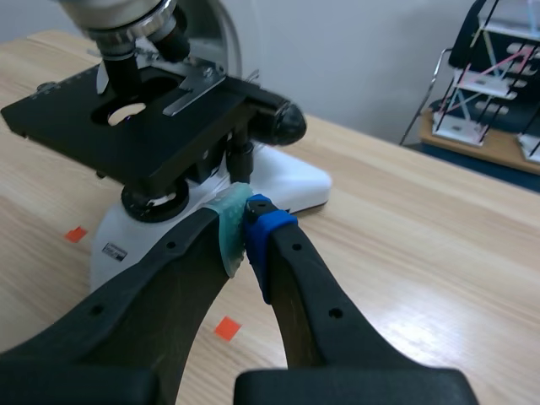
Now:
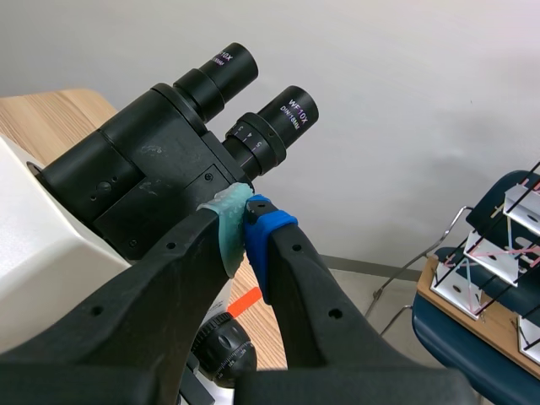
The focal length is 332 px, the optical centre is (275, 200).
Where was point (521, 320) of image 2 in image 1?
[521, 136]
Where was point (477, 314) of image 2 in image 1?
[480, 141]
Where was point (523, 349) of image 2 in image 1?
[528, 157]
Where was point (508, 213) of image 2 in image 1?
[485, 27]
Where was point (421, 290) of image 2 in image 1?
[424, 138]
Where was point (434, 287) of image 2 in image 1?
[435, 132]
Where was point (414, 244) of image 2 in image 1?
[406, 113]
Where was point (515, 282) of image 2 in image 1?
[506, 94]
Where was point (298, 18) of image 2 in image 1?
out of view
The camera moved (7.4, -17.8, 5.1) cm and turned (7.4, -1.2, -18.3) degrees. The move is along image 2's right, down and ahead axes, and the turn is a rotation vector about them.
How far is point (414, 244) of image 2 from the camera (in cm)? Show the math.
Same point in image 1: (406, 113)
Lens distortion: small
With the camera's turn undone = (406, 113) rotated by (-7.4, 1.2, 18.3) degrees = (426, 202)
Shift in y = 202 - 244 = -42 px
Pixels from centre = 202 - 200 = 2 px
Depth = (focal length · move down - pixels from centre · move ahead) / shift = (332 · (-17.8) - 2 · 5.1) / (-42) = (-5909.6 - 10.2) / (-42) = -5919.8 / (-42) = 140.9 cm
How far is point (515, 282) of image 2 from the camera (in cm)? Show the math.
Same point in image 1: (506, 94)
Lens distortion: small
With the camera's turn undone = (506, 94) rotated by (-7.4, 1.2, 18.3) degrees = (527, 215)
Shift in y = 215 - 282 = -67 px
Pixels from centre = 215 - 200 = 15 px
Depth = (focal length · move down - pixels from centre · move ahead) / shift = (332 · (-17.8) - 15 · 5.1) / (-67) = (-5909.6 - 76.5) / (-67) = -5986.1 / (-67) = 89.3 cm
